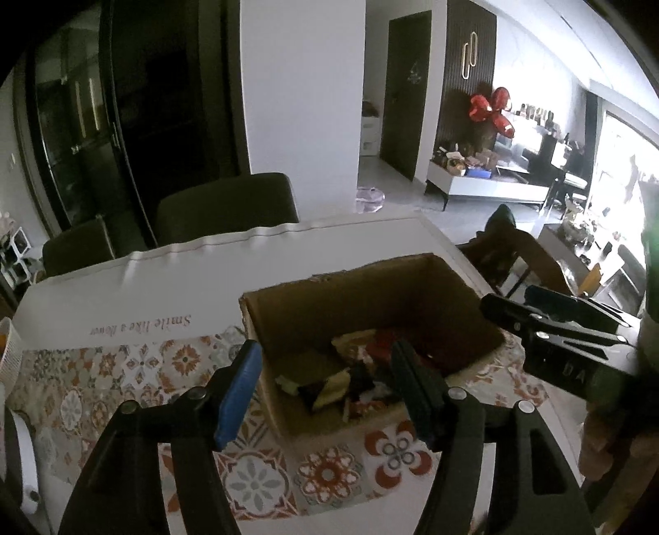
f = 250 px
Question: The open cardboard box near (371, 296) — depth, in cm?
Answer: In camera coordinates, the open cardboard box near (371, 296) has a depth of 29.9cm.

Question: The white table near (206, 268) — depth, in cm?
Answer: In camera coordinates, the white table near (206, 268) has a depth of 48.8cm.

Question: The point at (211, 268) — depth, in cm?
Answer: In camera coordinates, the point at (211, 268) has a depth of 48.8cm.

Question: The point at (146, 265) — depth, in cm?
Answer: In camera coordinates, the point at (146, 265) has a depth of 49.7cm.

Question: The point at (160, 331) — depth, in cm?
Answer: In camera coordinates, the point at (160, 331) has a depth of 37.1cm.

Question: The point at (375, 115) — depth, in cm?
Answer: In camera coordinates, the point at (375, 115) has a depth of 286.0cm.

